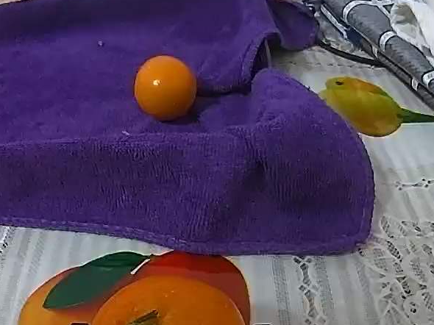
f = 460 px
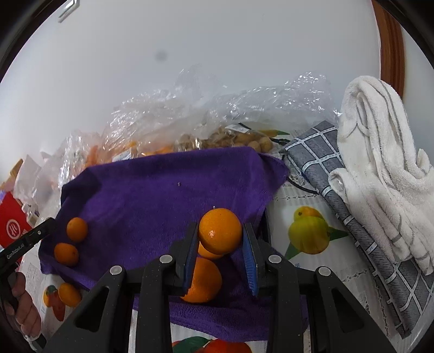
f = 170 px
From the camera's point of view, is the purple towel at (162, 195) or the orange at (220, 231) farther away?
The purple towel
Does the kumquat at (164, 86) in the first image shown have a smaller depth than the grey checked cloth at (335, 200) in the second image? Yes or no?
No
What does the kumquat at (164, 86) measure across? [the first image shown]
3.3 centimeters
